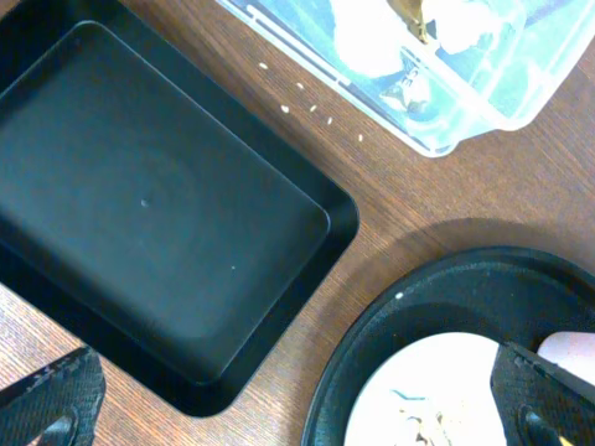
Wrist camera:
What's the z-distance of the point at 164,263 from the camera in cm? Roughly is fine. Answer: 30 centimeters
Would the point at 425,21 be more than 70 centimeters from the camera in this shot? Answer: No
Which of these two is further from the camera: the point at 403,104, the point at 559,135? Answer: The point at 559,135
Work out how far the point at 578,353 is from the point at 425,21. Give it in cm. Roughly is fine. Answer: 30 centimeters
